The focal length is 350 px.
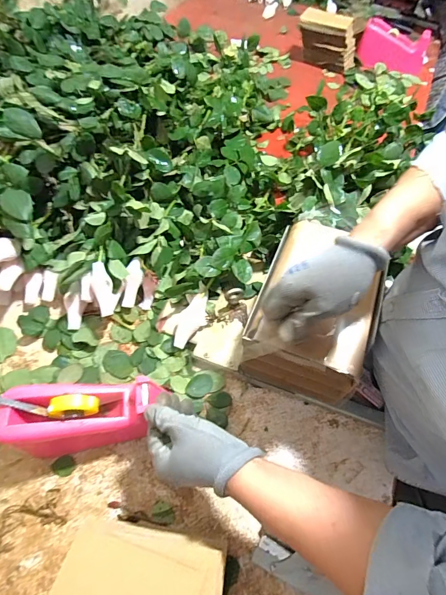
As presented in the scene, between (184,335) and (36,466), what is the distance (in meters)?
0.27

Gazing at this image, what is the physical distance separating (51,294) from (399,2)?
1.58 meters

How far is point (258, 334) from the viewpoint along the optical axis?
43.7 cm

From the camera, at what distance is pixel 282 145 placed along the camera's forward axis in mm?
859

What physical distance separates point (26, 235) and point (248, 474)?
1.508 feet

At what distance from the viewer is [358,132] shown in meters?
0.66

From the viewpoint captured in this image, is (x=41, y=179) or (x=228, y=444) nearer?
(x=228, y=444)

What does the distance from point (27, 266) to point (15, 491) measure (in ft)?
1.08

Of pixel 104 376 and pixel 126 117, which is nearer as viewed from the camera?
pixel 104 376

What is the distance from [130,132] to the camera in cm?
72.5

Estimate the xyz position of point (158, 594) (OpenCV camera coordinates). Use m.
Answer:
(-0.062, 0.291, 0.359)

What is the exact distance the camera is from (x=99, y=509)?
487 mm

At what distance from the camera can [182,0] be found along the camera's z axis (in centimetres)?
135.7

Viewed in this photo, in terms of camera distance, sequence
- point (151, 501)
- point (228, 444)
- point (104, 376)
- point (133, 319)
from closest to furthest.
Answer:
point (228, 444), point (151, 501), point (104, 376), point (133, 319)

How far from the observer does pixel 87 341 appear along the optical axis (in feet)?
1.96

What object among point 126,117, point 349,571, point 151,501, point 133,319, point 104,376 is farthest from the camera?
point 126,117

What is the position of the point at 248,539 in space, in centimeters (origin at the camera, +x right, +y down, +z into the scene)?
(3.5, 31.5, 46.6)

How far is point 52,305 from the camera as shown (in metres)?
0.64

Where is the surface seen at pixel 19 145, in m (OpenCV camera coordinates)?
(-0.331, -0.250, 0.595)

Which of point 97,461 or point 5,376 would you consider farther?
point 5,376

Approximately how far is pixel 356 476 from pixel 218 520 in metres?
0.20

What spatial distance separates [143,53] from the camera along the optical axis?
848 millimetres

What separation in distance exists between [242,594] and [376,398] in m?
0.31
